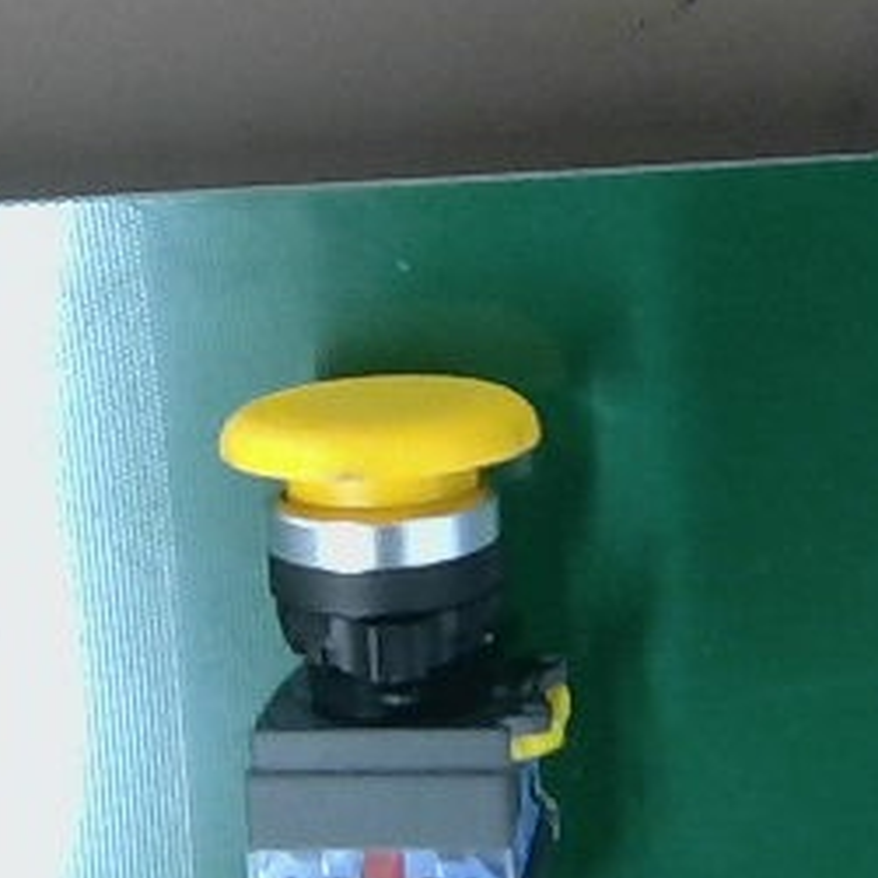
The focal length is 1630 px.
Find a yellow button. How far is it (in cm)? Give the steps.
Location: (358, 442)
Edges: (222, 444), (536, 444)
Span in pixels = 536 − 222 = 314 px
Physical span ≈ 4.0 cm
Depth = focal length × physical span / span in pixels = 1630 × 4.0 / 314 = 20.8 cm
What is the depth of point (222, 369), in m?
0.22
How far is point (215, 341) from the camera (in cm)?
22.3
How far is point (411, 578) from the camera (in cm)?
20.2
